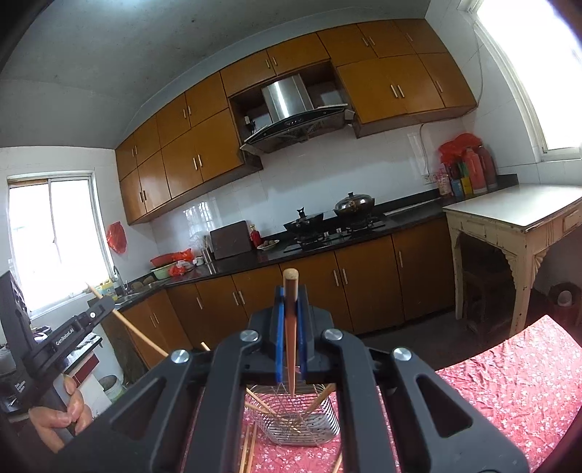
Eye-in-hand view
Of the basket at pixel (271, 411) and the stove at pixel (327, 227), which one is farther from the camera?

the stove

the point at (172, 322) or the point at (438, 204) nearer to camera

the point at (438, 204)

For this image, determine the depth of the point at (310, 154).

~1.81 m

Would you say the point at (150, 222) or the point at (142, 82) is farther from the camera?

the point at (150, 222)

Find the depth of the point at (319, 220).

~1.59 m

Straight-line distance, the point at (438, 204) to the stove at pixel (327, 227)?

~0.87 m

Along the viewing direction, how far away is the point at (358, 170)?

~1.74 m

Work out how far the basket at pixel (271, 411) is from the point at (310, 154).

~1.83 m

